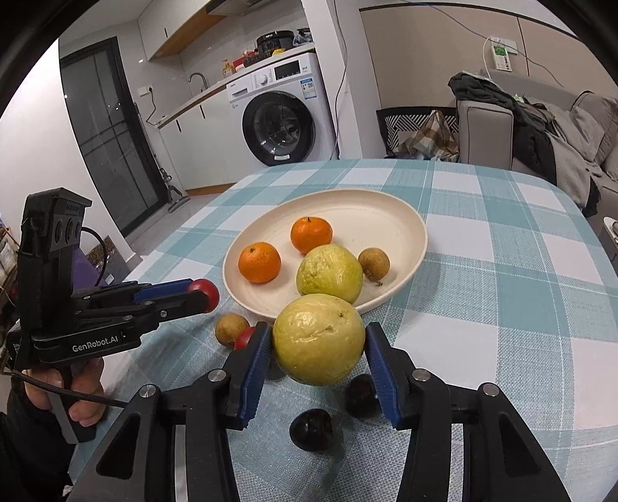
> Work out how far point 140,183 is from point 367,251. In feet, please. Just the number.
9.6
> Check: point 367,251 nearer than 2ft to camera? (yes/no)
yes
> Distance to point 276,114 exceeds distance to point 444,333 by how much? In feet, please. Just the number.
4.7
